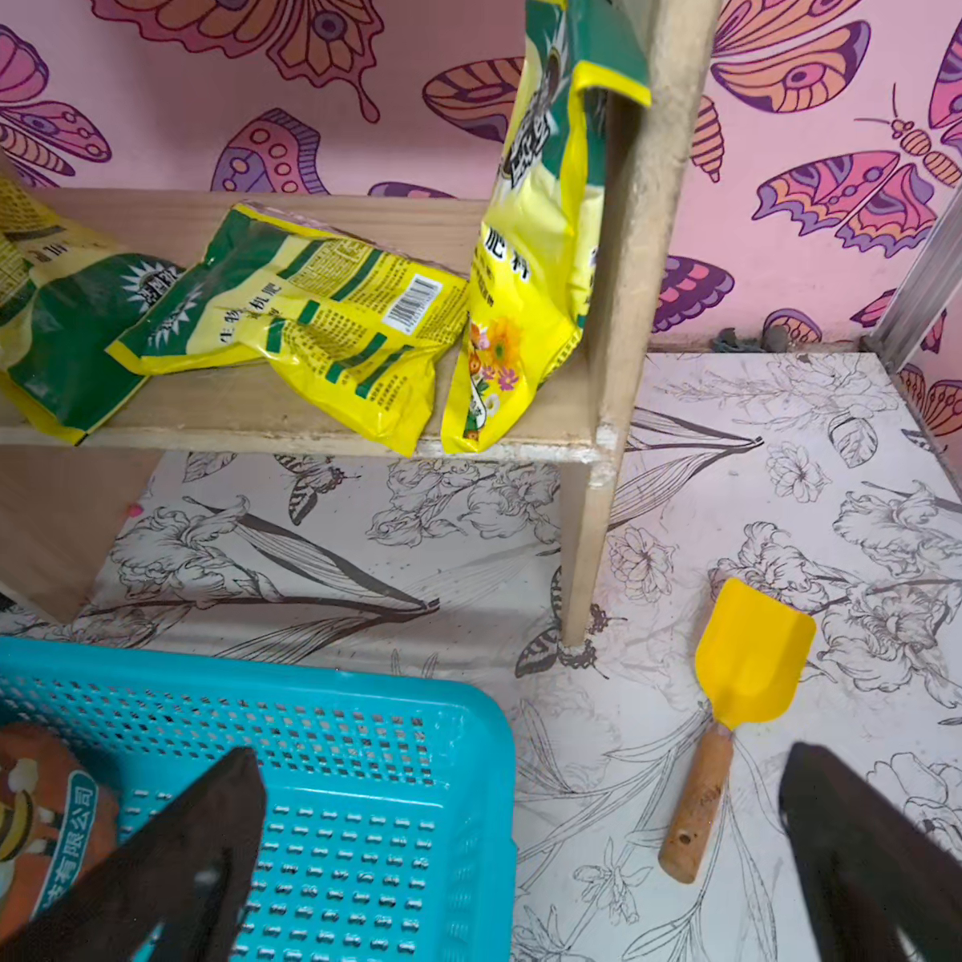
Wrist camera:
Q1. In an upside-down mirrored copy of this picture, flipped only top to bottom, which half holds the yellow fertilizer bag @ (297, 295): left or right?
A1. Left

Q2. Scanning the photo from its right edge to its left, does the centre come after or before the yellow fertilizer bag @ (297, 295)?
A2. Before

